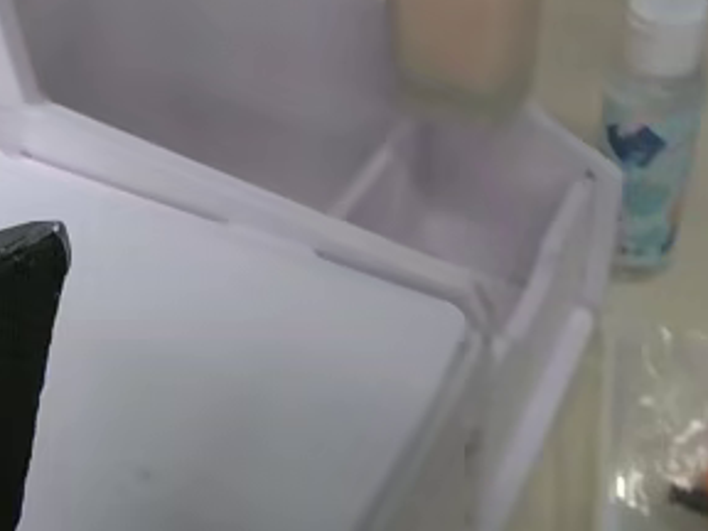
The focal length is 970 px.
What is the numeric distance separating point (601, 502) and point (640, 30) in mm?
140

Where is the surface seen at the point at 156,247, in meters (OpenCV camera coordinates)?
(-0.041, -0.004, 0.202)

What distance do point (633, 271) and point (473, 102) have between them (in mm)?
116

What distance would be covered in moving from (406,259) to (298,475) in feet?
0.163

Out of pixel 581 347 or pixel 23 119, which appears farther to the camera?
pixel 581 347

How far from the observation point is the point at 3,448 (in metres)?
0.081

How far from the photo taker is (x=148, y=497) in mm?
160

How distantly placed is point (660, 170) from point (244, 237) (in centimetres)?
16.6

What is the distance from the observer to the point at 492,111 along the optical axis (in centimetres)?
27.9

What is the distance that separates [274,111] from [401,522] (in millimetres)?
184

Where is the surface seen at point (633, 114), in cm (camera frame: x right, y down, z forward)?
(8.7, -4.7, 30.3)

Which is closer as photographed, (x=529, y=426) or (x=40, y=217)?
(x=40, y=217)

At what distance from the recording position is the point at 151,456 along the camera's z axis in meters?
0.166

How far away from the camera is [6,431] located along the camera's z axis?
82mm

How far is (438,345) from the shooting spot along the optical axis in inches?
7.14

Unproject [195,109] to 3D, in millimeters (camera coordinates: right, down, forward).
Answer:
(-56, -56, 341)

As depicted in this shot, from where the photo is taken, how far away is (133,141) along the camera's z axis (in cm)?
21.0

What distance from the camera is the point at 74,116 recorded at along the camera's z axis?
0.212m

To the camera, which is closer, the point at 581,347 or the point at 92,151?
the point at 92,151

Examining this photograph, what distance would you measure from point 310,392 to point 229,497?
2.4 centimetres

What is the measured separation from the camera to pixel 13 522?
0.084 metres
